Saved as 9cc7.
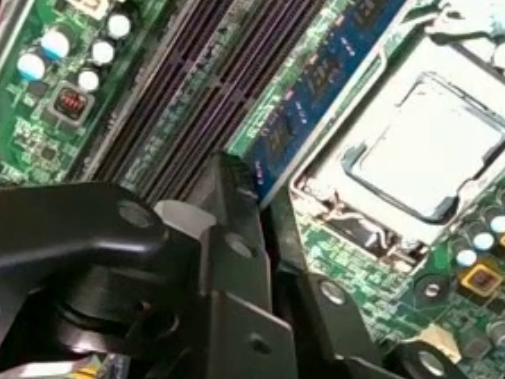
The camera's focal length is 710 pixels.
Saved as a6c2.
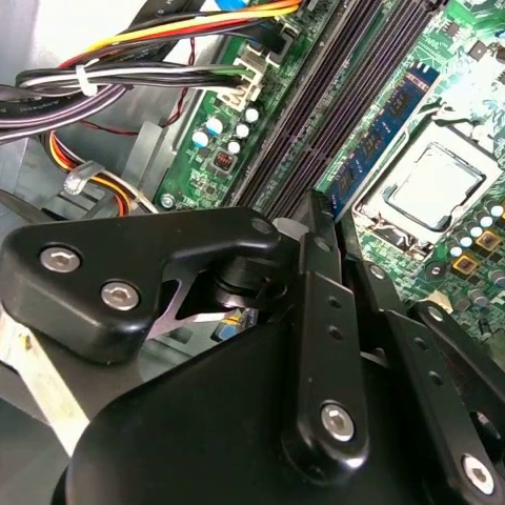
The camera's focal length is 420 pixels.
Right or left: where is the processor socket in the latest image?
right
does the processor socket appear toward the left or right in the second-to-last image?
right
